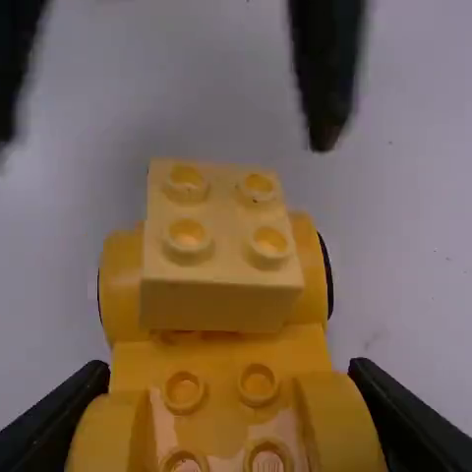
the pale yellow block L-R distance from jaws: Left 0.4 cm.
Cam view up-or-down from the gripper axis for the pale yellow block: Up.
